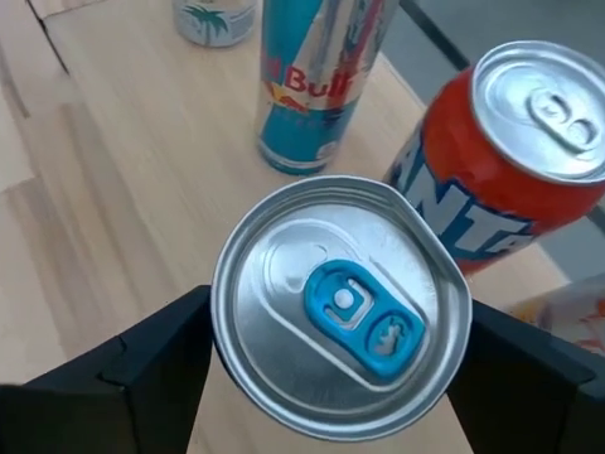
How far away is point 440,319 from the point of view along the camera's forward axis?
0.279 ft

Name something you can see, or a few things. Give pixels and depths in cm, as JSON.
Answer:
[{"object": "blue can", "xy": [314, 75], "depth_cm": 17.5}, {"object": "orange-red can", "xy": [516, 139], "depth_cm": 12.6}]

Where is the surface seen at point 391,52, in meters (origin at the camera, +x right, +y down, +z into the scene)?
(0.333, -0.659, 1.559)

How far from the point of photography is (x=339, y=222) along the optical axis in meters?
0.090

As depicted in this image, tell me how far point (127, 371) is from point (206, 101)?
0.233 m

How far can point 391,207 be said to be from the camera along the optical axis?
91 millimetres

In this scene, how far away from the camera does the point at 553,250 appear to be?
1.321 metres

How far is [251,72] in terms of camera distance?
0.918 feet

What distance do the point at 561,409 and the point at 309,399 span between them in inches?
1.63

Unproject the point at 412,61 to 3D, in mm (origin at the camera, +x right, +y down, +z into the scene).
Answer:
(413, -623, 1556)

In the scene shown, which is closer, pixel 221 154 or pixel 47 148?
pixel 221 154

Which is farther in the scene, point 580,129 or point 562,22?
point 562,22

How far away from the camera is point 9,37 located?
1.045ft

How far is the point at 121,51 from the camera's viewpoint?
273 mm

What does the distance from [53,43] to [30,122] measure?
0.203 ft

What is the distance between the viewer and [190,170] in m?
0.245

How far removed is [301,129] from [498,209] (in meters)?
0.107

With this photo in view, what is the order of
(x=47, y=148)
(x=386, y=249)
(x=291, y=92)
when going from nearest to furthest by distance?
1. (x=386, y=249)
2. (x=291, y=92)
3. (x=47, y=148)
